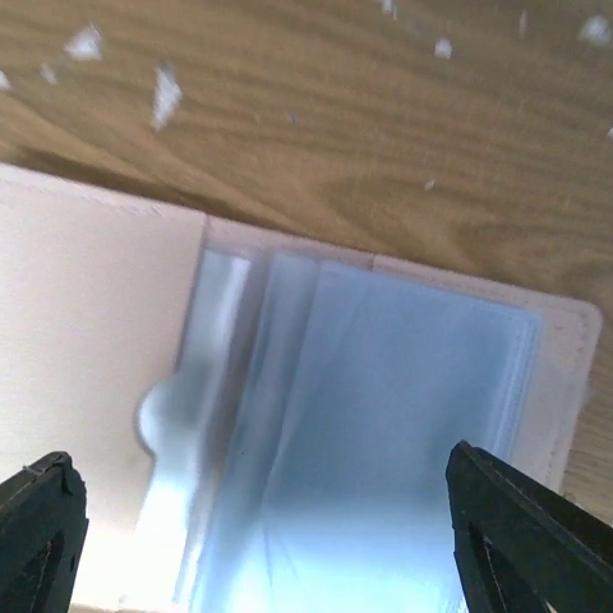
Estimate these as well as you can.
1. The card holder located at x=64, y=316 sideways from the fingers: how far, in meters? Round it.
Looks like 0.05 m to the left.
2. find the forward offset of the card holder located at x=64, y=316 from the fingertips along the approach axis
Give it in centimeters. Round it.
Looks like 5 cm.
